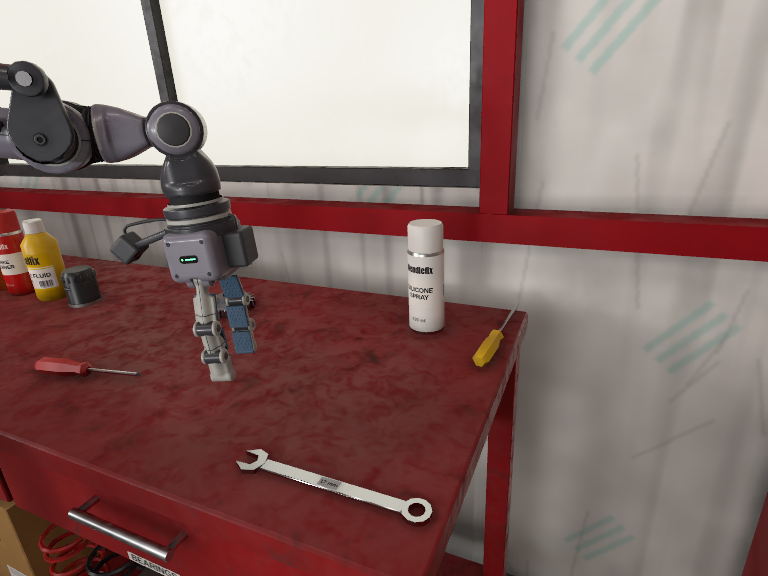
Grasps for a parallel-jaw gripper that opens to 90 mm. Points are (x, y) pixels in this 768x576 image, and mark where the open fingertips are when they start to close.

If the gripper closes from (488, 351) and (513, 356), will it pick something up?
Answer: No

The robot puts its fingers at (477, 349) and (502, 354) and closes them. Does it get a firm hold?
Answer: Yes

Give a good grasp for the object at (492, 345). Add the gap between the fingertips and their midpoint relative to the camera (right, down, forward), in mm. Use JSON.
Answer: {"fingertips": [[473, 345], [503, 366]], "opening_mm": 82, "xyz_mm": [173, 112, 801]}

